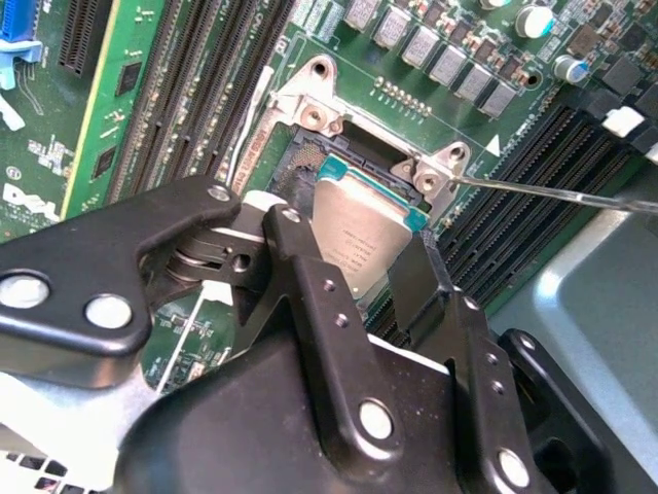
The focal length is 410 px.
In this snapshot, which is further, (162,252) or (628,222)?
(628,222)

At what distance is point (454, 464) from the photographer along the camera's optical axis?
7.1 centimetres

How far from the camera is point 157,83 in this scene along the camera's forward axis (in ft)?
0.42

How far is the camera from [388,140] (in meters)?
0.14

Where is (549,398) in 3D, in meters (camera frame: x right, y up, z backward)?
(0.055, -0.039, -0.101)

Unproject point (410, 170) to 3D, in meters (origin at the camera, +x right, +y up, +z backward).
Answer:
(0.030, 0.027, -0.146)

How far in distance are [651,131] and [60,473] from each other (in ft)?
1.02

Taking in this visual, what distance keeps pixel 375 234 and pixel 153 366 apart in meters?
0.14

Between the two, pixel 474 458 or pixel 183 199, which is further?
pixel 183 199

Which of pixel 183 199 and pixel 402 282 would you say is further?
pixel 402 282

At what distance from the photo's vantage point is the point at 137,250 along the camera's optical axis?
0.237ft

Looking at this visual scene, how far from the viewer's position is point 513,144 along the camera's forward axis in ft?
0.47

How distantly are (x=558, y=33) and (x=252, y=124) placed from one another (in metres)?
0.10

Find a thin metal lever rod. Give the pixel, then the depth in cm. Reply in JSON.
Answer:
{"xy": [554, 192], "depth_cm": 10.6}

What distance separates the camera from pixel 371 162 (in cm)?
14.4

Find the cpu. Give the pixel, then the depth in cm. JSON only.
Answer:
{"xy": [370, 258], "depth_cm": 15.6}

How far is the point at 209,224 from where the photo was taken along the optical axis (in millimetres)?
96

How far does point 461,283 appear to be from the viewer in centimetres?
17.2

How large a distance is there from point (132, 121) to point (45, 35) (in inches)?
1.37
